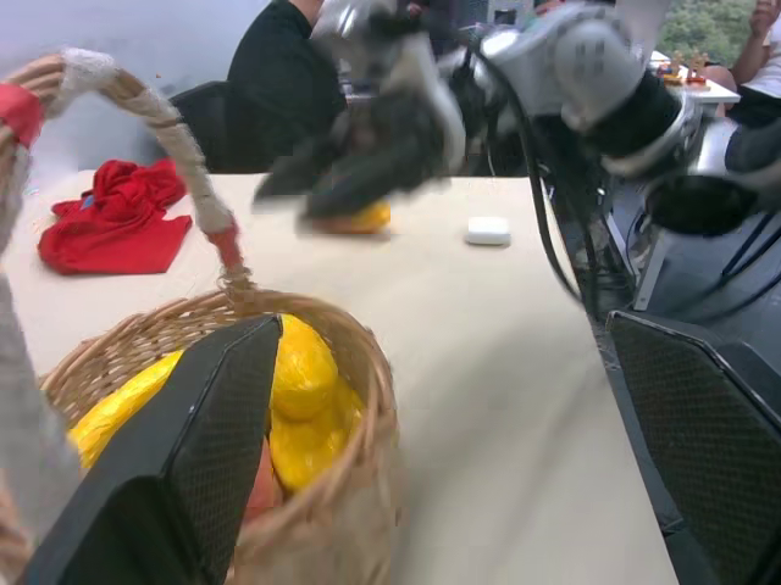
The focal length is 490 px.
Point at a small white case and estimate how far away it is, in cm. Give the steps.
Position in the image: (489, 228)
Edge pixels: (467, 232), (509, 232)
Span in the image = 509 - 467 = 42 px
Physical span: about 5.0 cm
Depth = focal length * physical span / span in the image = 490 * 5.0 / 42 = 58.3 cm
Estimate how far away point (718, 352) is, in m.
0.073
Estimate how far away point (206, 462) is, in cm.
6.5
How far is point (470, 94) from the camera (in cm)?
28.7
